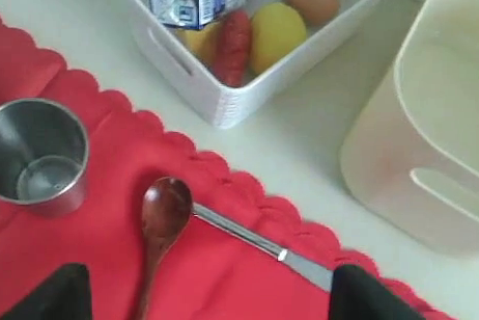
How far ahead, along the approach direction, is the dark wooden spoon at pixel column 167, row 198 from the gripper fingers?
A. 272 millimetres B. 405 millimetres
A
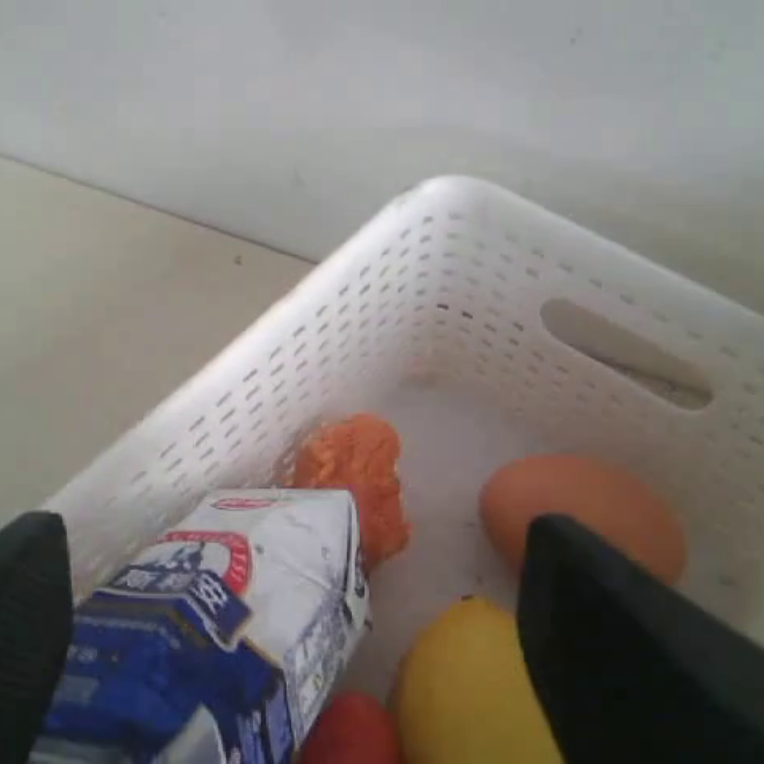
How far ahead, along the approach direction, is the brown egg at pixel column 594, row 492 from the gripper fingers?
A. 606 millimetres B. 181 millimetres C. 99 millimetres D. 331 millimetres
C
